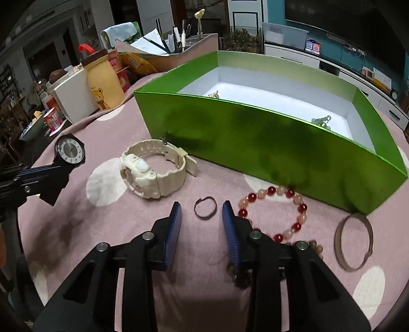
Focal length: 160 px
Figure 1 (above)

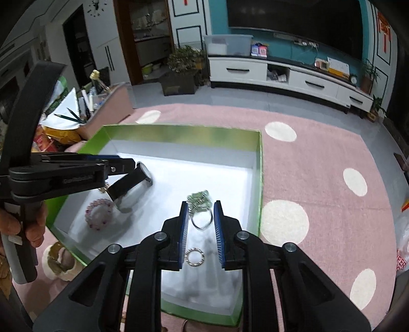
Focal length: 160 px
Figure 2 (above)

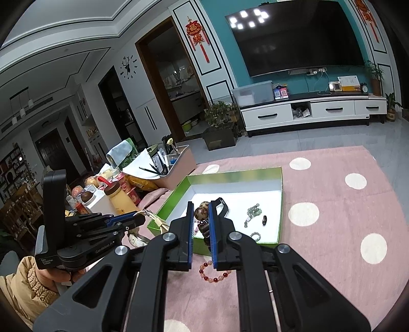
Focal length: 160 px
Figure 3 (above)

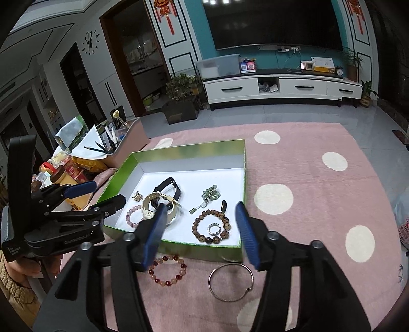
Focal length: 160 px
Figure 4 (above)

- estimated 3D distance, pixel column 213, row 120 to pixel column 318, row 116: 111.8 cm.
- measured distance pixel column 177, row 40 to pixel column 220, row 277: 222.0 cm.
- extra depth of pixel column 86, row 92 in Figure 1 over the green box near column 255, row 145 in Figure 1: 15.3 cm.
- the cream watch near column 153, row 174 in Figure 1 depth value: 12.1 cm.
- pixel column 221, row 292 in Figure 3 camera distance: 20.4 cm.
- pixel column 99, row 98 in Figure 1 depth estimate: 26.2 cm.
